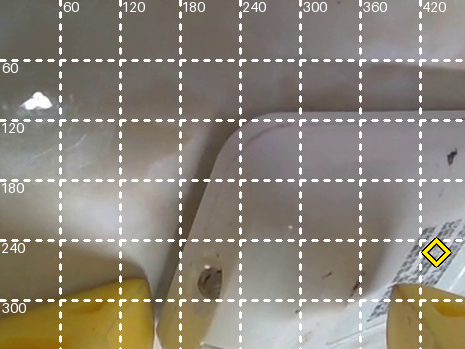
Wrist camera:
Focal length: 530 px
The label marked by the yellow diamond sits 36 mm from the gripper's fingertips.
